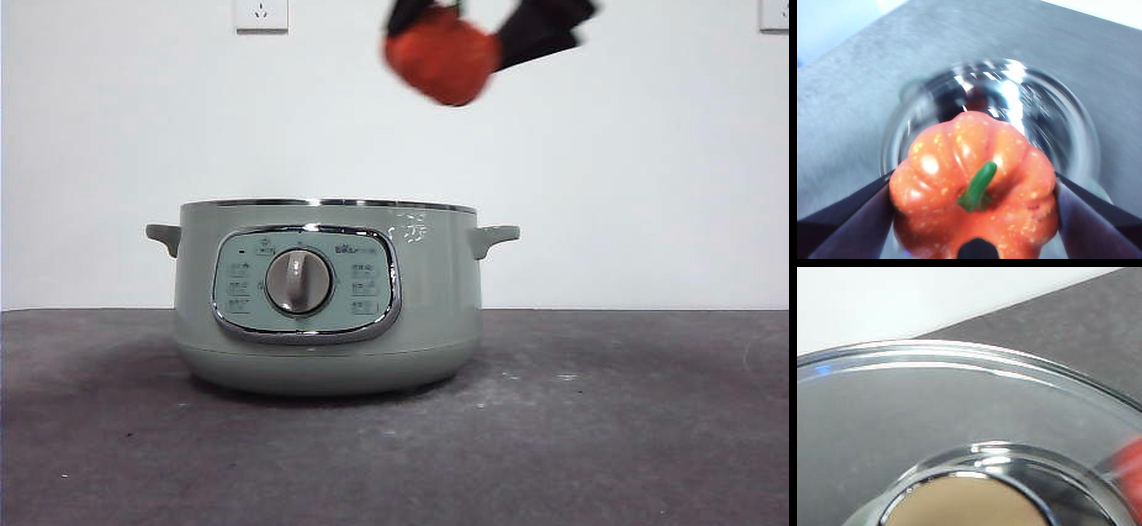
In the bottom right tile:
Q: Checking: how far is the spot at (1083,382) from my camera right now? Measure in cm. Leave out the unit.
A: 20.3
Q: Tell me the distance from the viewpoint to the spot at (1110,491). Measure in cm. Leave out the unit.
A: 20.3
Q: If I'm looking through this camera, how far away is the spot at (941,350)? Measure in cm. Leave out the unit.
A: 20.3
Q: How far does the camera sit from the spot at (1037,321)? Measure in cm. Leave out the unit.
A: 97.6
